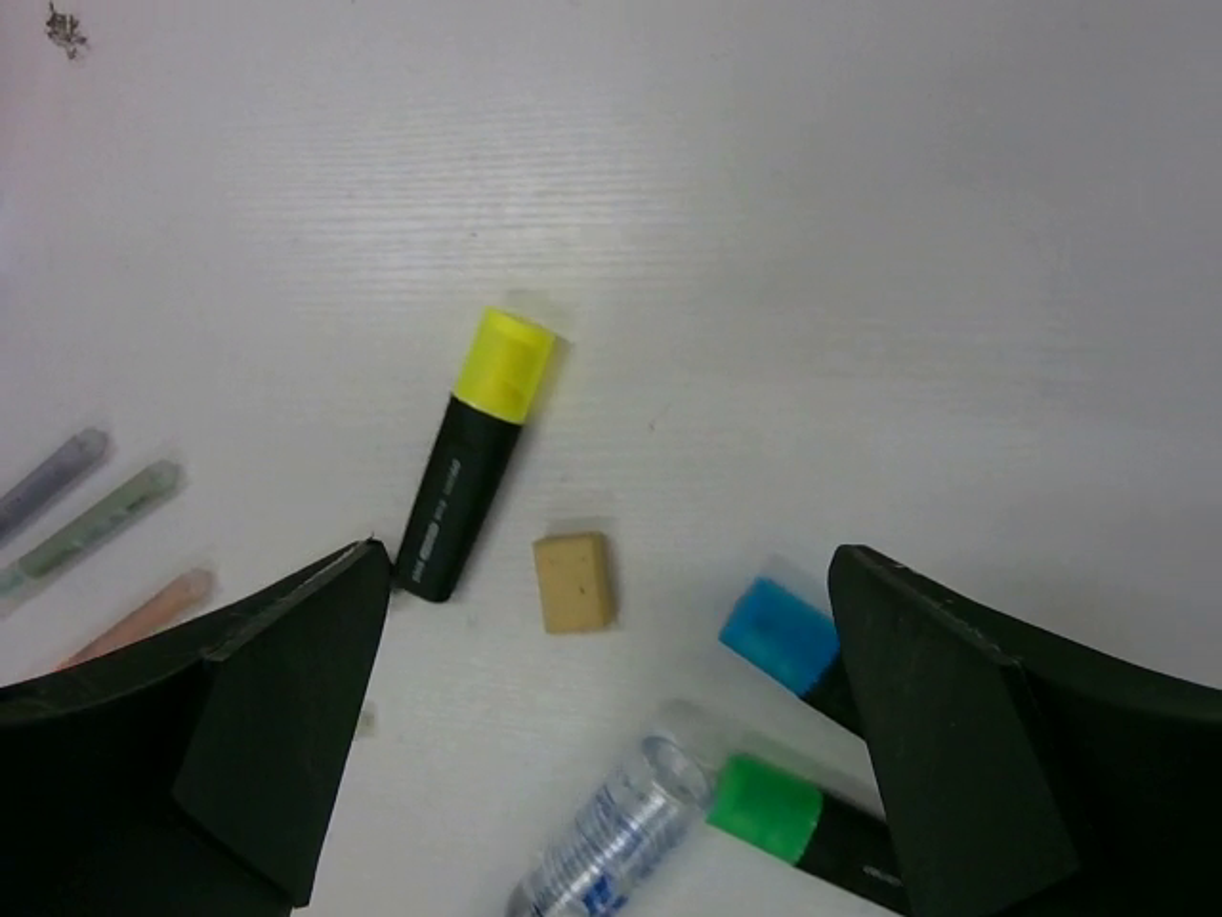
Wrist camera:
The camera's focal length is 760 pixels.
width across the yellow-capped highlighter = 1.0 in
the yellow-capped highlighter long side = 4.0 in
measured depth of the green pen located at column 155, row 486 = 11.4 in
